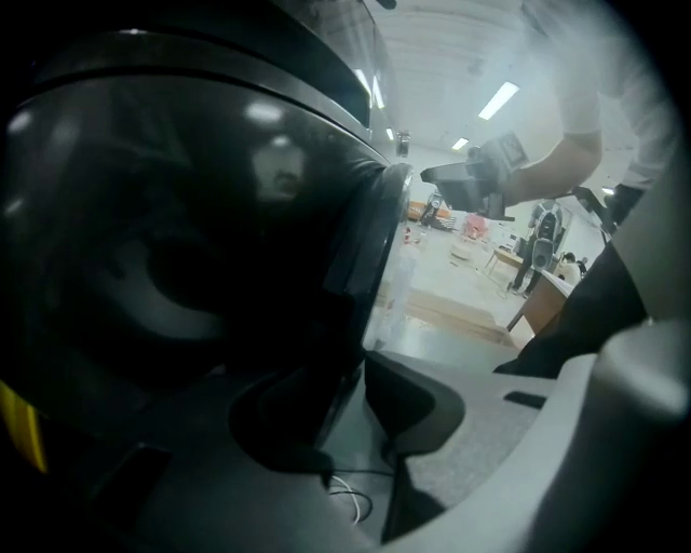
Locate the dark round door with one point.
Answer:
(193, 247)

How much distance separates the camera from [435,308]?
1293mm

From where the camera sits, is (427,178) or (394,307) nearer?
(427,178)

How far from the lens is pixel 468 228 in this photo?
4582 mm

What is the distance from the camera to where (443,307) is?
1328 mm

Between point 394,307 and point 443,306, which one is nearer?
point 394,307

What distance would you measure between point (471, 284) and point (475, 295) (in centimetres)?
33.4

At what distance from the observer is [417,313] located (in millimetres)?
1197

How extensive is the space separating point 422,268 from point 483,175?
2289 mm

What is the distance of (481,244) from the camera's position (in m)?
4.448

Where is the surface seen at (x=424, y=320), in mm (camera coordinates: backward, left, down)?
(-1146, -601, 358)

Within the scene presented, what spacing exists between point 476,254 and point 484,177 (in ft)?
14.824

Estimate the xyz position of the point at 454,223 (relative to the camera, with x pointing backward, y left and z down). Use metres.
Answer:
(-4.988, -3.800, -1.786)

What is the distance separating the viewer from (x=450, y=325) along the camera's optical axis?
44.54 inches

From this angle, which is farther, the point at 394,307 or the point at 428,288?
the point at 428,288

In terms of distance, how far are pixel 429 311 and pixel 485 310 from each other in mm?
837

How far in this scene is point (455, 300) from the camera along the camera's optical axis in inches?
64.08

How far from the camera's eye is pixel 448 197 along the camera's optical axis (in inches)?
10.01
